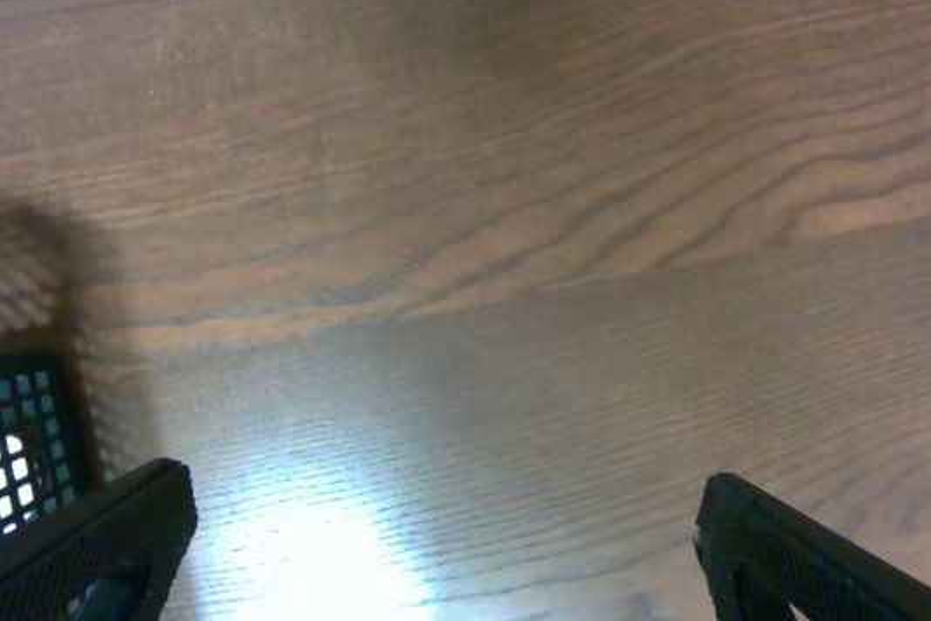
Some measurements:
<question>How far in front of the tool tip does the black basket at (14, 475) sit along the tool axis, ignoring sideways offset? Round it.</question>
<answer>Something like 5 in.</answer>
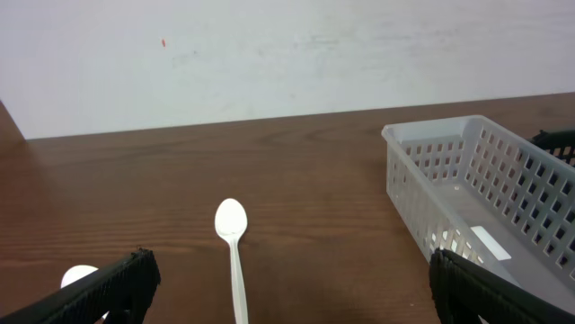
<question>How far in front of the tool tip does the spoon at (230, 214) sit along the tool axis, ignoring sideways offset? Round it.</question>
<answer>Something like 9 in.</answer>
